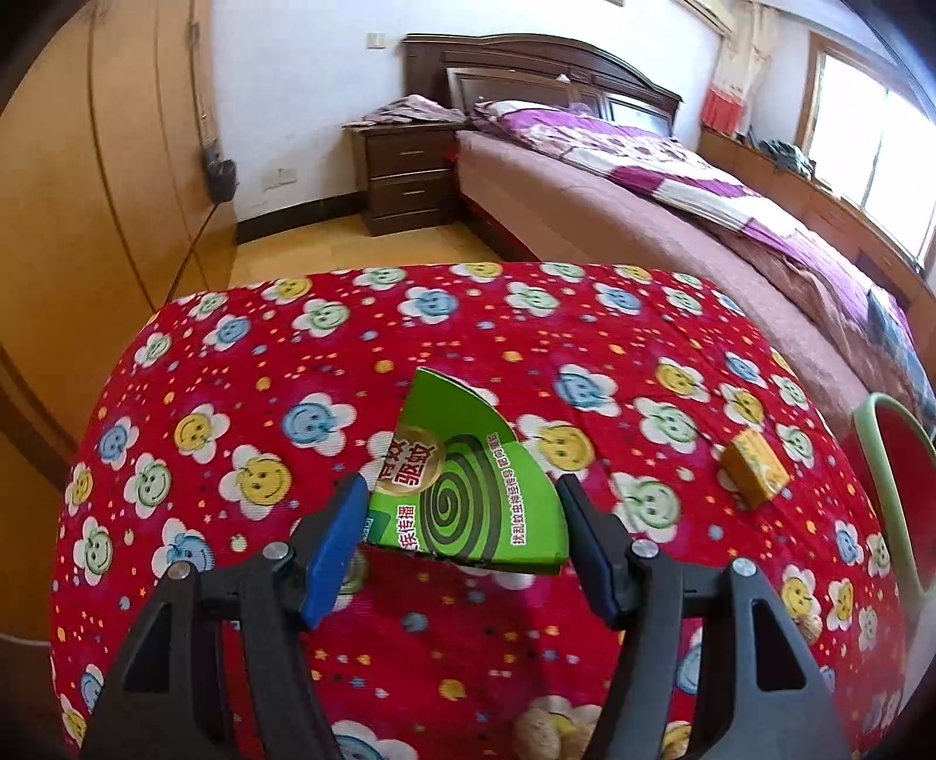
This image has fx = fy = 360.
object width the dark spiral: 26 millimeters
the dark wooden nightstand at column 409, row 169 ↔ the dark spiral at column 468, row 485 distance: 1570 millimeters
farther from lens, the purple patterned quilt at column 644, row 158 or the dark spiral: the purple patterned quilt
